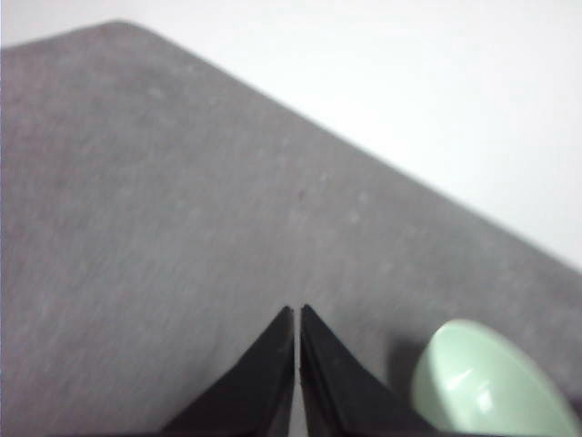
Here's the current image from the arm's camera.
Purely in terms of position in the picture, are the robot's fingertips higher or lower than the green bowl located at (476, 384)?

Higher

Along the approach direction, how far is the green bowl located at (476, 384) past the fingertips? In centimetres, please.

17 cm

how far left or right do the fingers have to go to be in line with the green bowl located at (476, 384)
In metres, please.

Right by 0.15 m

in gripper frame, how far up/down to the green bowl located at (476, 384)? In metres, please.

Down by 0.18 m

